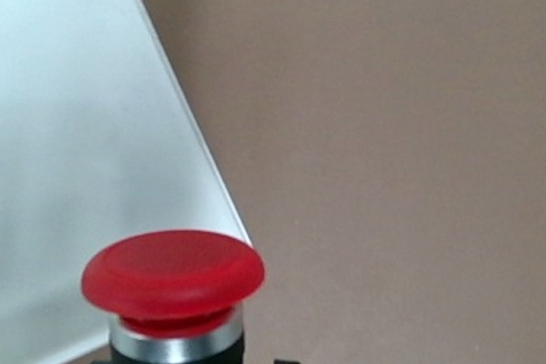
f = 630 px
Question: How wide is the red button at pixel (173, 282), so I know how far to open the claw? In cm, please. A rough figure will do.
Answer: 4 cm.

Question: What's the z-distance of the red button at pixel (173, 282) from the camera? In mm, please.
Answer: 127 mm.

